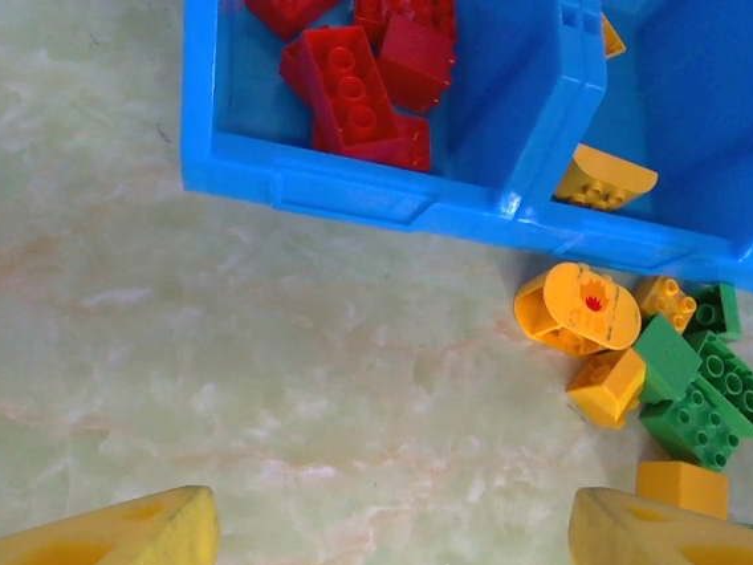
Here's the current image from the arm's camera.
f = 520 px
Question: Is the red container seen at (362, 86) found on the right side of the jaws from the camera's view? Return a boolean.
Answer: false

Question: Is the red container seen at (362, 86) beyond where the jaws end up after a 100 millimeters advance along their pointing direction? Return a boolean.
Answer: true

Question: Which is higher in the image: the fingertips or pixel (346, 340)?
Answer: pixel (346, 340)

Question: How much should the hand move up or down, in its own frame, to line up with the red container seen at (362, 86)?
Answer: 48 millimeters up

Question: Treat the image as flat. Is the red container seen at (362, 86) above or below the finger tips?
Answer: above

